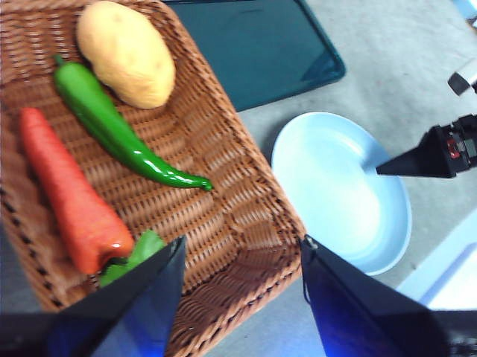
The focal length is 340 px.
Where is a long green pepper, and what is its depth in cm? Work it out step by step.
Pixel: (119, 134)
Edge pixels: (55, 71), (182, 188)
Size in pixels = sqrt((182 - 55)^2 + (188 - 71)^2) = 173 px
Actual size: about 14.4 cm
Depth = focal length * actual size / size in pixels = 340 * 14.4 / 173 = 28.3 cm
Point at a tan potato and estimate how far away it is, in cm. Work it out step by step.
Pixel: (127, 53)
Edge pixels: (96, 74), (159, 33)
Size in pixels = sqrt((159 - 96)^2 + (74 - 33)^2) = 75 px
Actual size: about 6.6 cm
Depth = focal length * actual size / size in pixels = 340 * 6.6 / 75 = 29.9 cm
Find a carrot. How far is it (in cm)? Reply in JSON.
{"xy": [67, 197], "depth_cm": 24.2}
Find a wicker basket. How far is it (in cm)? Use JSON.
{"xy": [230, 224], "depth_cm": 32.9}
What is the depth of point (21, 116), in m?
0.268
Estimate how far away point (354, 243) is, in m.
0.400
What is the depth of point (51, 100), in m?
0.299
